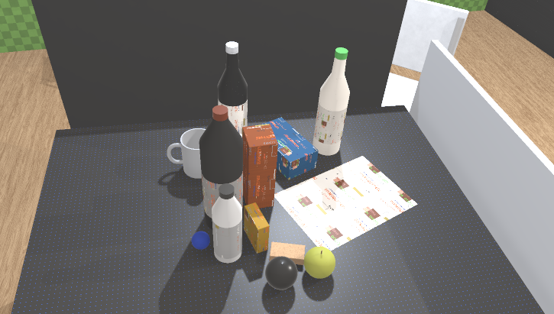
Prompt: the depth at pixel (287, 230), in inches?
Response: Approx. 42.0 in

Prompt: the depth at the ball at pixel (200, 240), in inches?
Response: Approx. 39.0 in

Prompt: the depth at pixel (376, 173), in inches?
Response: Approx. 48.3 in

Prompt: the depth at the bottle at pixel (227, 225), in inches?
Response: Approx. 35.8 in

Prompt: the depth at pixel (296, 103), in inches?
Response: Approx. 63.0 in

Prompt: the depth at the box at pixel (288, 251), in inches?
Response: Approx. 39.3 in

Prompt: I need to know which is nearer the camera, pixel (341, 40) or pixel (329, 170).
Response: Pixel (329, 170)

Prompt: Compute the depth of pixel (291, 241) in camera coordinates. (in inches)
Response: Approx. 41.1 in

